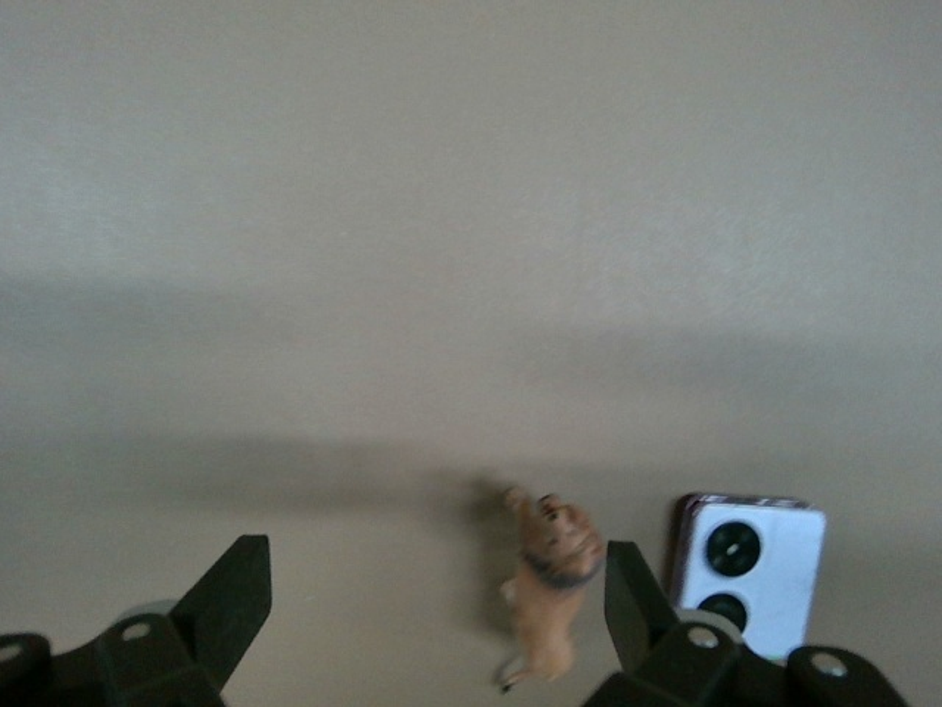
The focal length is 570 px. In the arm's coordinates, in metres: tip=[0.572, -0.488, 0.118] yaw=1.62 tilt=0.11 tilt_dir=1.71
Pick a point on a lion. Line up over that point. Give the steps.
Lion: pixel (551, 597)
Where the gripper would land: (429, 466)
Error right in the picture: about 0.050 m
Error up in the picture: about -0.047 m
Picture right, in the arm's axes = (cos(yaw), sin(yaw)) = (cos(1.62), sin(1.62)) = (-0.049, 0.999)
Picture up, in the arm's axes = (-sin(yaw), cos(yaw)) = (-0.999, -0.049)
Move = error right * picture right + error up * picture up = 0.050 * (-0.049, 0.999) + (-0.047) * (-0.999, -0.049) = (0.045, 0.052) m
New position = tip + move = (0.572, -0.488) + (0.045, 0.052) = (0.617, -0.436) m
Length of the move = sqrt(0.045^2 + 0.052^2) = 0.069 m
Lined up to begin with (within 0.02 m)? 0.069 >= 0.02, so no
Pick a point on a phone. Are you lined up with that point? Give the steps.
Phone: pixel (744, 569)
Where the gripper would land: (429, 466)
Error right in the picture: about 0.158 m
Error up in the picture: about -0.057 m
Picture right, in the arm's axes = (cos(yaw), sin(yaw)) = (cos(1.62), sin(1.62)) = (-0.049, 0.999)
Picture up, in the arm's axes = (-sin(yaw), cos(yaw)) = (-0.999, -0.049)
Move = error right * picture right + error up * picture up = 0.158 * (-0.049, 0.999) + (-0.057) * (-0.999, -0.049) = (0.049, 0.161) m
New position = tip + move = (0.572, -0.488) + (0.049, 0.161) = (0.621, -0.327) m
Length of the move = sqrt(0.049^2 + 0.161^2) = 0.168 m
Lined up (within 0.02 m)? 0.168 >= 0.02, so no
